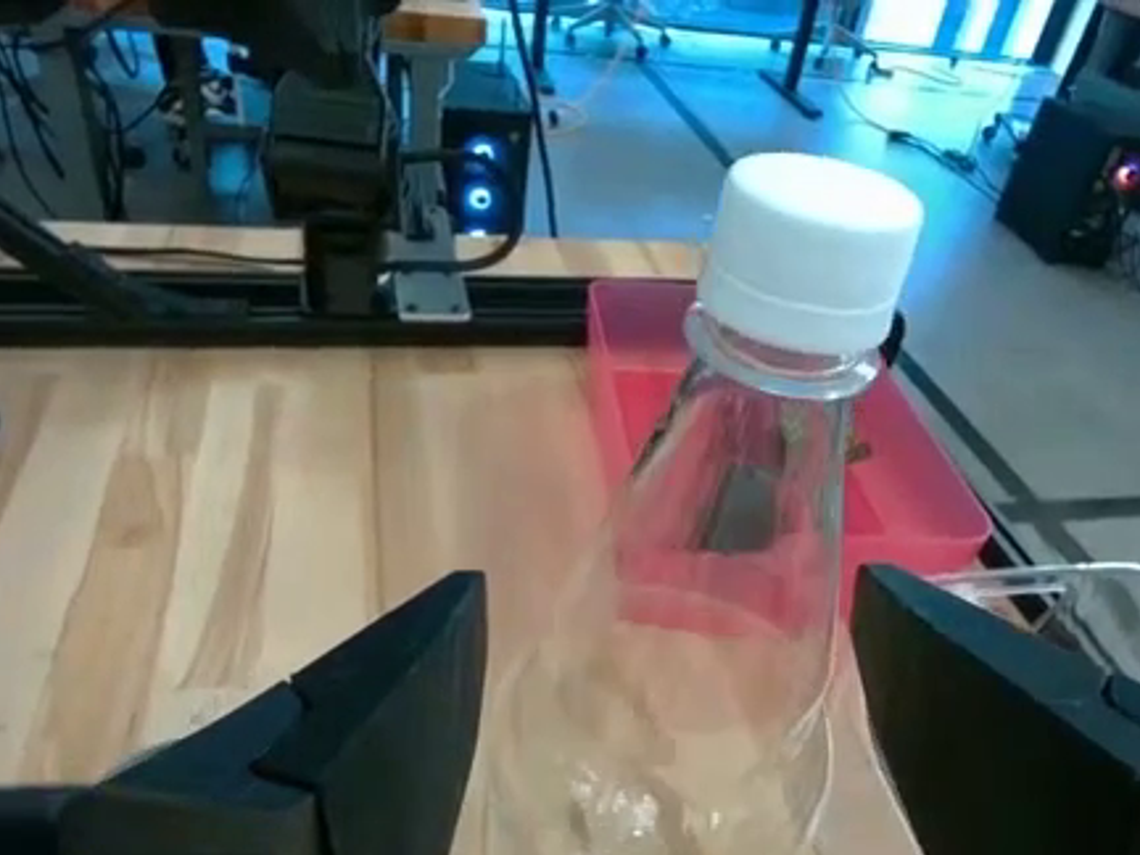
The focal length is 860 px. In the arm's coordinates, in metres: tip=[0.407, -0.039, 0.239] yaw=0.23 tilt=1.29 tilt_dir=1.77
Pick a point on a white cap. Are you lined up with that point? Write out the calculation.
White cap: pixel (816, 238)
Going straight down, the gripper lands: below the image
Error right in the image: about 0.013 m
Error up in the image: about 0.033 m
Image right, in the arm's axes = (cos(yaw), sin(yaw)) = (cos(0.23), sin(0.23)) = (0.974, 0.228)
Image up, in the arm's axes = (-sin(yaw), cos(yaw)) = (-0.228, 0.974)
Move = error right * image right + error up * image up = 0.013 * (0.974, 0.228) + 0.033 * (-0.228, 0.974) = (0.005, 0.035) m
Goal = tip + move = (0.407, -0.039) + (0.005, 0.035) = (0.412, -0.004) m
Length of the move = sqrt(0.005^2 + 0.035^2) = 0.035 m
Lined up (within 0.02 m)? 0.035 >= 0.02, so no
